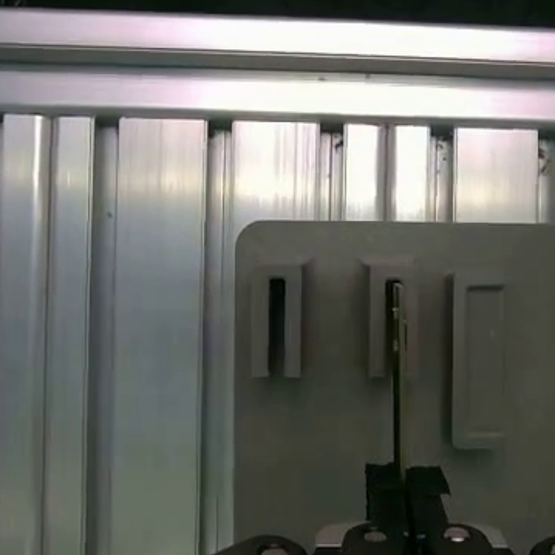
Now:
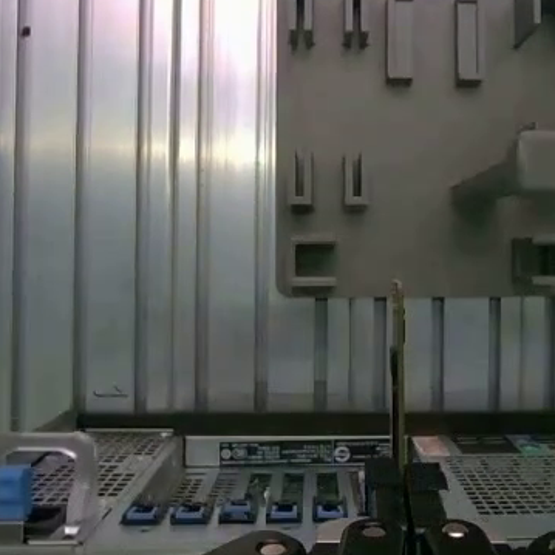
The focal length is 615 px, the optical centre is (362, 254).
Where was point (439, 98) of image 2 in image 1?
[552, 462]
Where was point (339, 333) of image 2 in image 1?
out of view
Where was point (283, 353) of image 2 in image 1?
out of view
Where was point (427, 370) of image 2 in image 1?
out of view
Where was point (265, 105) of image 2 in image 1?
[211, 475]
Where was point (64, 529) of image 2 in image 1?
out of view
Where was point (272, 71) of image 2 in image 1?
[227, 410]
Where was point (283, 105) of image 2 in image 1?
[245, 487]
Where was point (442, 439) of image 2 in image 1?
out of view
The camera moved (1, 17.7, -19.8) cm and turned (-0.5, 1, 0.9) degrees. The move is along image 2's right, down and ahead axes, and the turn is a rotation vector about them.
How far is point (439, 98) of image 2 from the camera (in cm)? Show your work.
Same point in image 1: (552, 462)
Lens distortion: small
With the camera's turn undone = (552, 462) rotated by (0.5, -1, -0.9) degrees = (543, 452)
Shift in y = 452 - 98 = 354 px
Pixels from centre = 452 - 254 = 198 px
Depth = (focal length * move down - pixels from centre * move ahead) / shift = (615 * 17.7 - 198 * (-19.8)) / 354 = (10885.5 - (-3920.4)) / 354 = 14805.9 / 354 = 41.8 cm
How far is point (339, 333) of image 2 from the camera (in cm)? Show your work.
Same point in image 1: out of view, so can't triangulate
Estimated depth ≈ 41.4 cm
